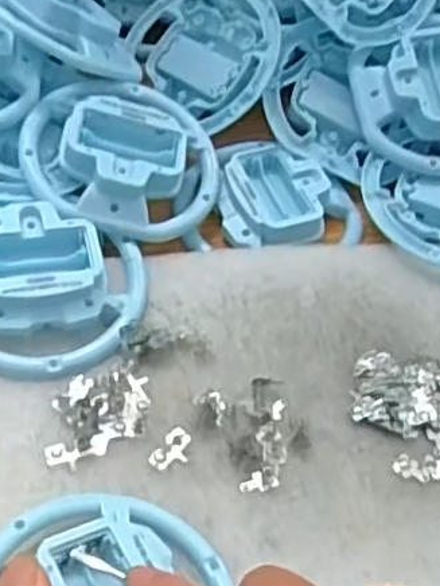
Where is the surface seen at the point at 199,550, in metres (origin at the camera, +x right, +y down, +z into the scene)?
(-0.008, 0.105, 0.340)

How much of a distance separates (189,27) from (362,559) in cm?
32.9

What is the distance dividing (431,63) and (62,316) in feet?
0.83

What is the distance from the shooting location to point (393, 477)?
0.37 meters

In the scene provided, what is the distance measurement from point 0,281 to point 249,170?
0.16 meters

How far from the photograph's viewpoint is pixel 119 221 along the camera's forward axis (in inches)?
16.85

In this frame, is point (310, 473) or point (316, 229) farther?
point (316, 229)

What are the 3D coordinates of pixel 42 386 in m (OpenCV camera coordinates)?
(-0.081, 0.043, 0.384)

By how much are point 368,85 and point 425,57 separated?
1.41 inches

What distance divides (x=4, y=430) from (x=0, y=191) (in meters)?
0.13

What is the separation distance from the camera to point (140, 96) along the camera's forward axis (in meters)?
0.47

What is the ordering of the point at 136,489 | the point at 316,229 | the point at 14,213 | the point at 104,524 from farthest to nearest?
the point at 316,229 > the point at 14,213 > the point at 136,489 > the point at 104,524

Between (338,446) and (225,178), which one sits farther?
(225,178)

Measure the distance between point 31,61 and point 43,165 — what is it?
0.202ft

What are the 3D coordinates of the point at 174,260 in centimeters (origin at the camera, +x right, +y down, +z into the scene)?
(-2.4, -1.7, 43.8)

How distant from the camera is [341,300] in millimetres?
428

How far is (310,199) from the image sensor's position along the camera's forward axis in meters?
0.46

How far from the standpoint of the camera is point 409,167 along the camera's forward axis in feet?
1.55

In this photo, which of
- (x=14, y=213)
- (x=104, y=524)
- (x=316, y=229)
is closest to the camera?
(x=104, y=524)

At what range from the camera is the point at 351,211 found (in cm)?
47.1

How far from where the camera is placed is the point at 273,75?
0.48 meters

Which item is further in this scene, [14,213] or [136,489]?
[14,213]

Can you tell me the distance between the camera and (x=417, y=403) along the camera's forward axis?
1.282ft
